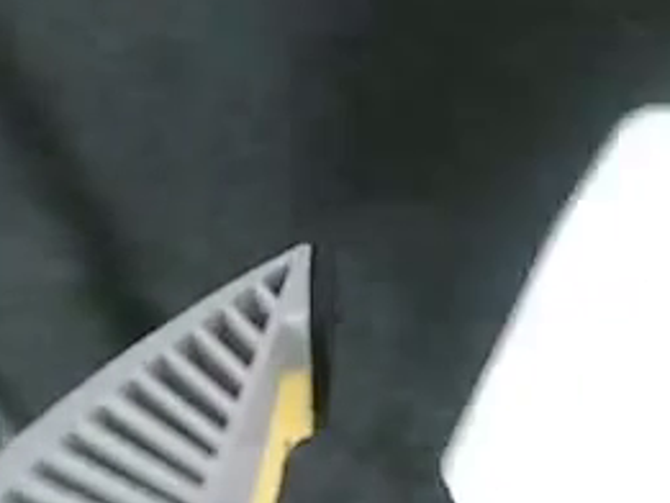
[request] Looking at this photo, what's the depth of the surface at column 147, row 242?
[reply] 137mm
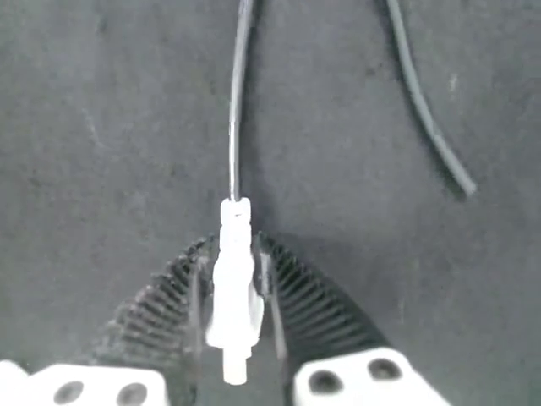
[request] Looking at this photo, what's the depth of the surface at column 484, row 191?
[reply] 112mm
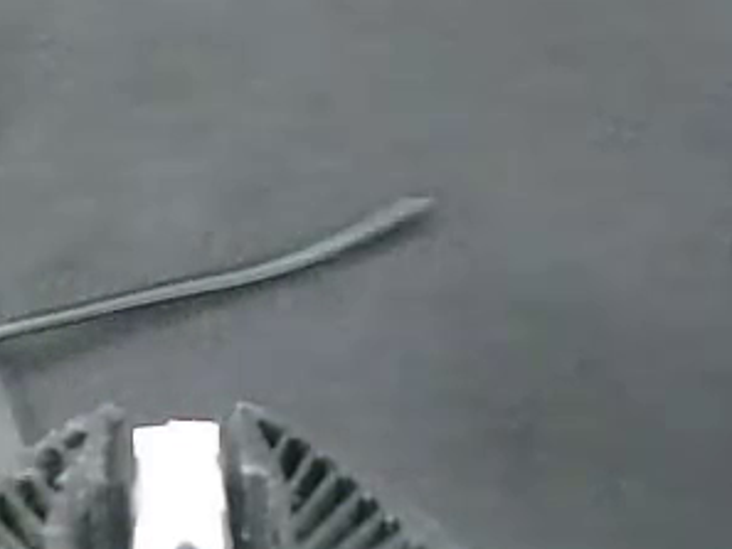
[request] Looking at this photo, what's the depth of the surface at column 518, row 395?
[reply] 205mm
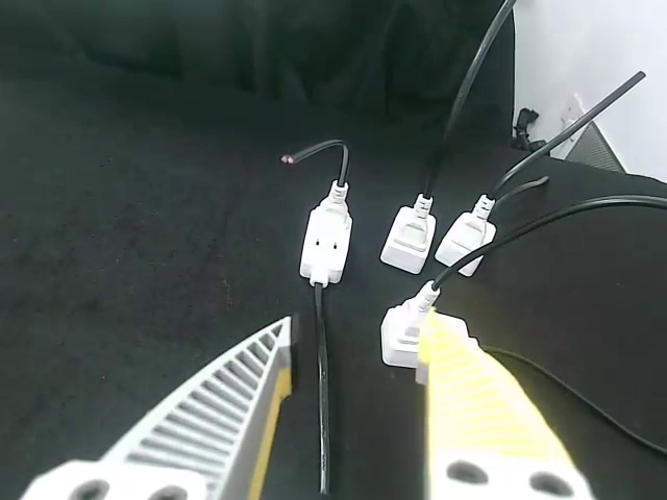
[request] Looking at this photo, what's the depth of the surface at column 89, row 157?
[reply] 344mm
